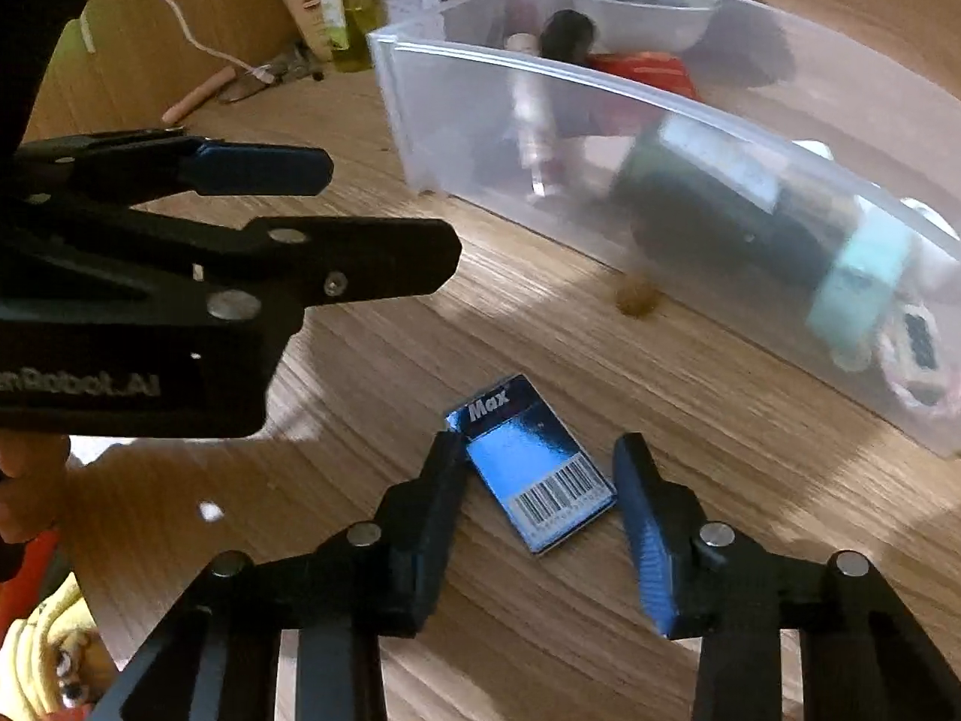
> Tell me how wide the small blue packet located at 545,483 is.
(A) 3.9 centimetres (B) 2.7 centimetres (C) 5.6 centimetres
B
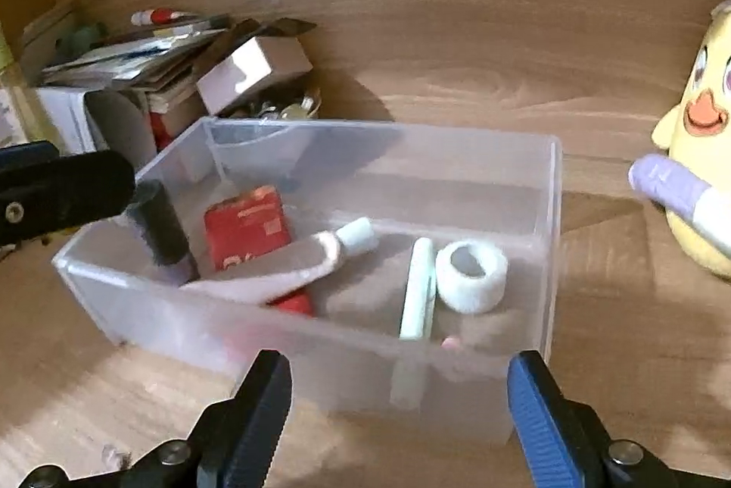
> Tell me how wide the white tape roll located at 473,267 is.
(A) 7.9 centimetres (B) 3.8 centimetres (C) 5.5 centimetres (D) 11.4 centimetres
B
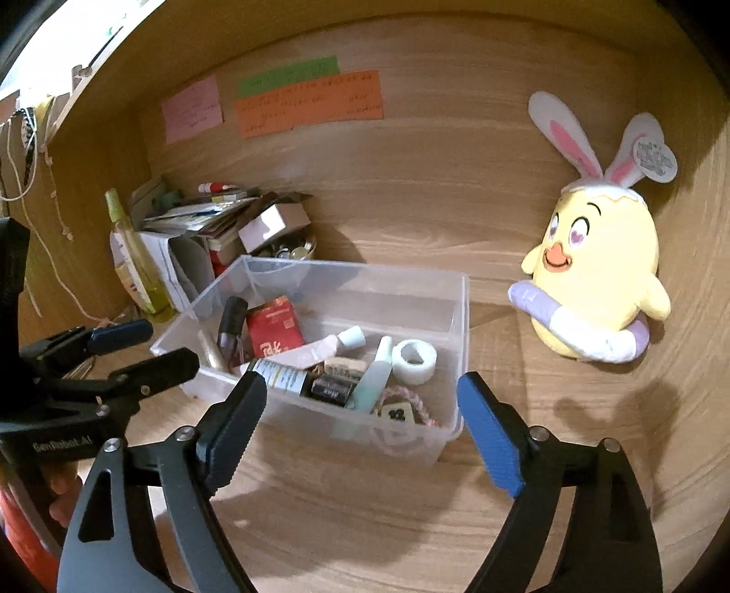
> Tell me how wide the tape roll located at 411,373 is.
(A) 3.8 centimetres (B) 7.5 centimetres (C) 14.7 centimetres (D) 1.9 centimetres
A
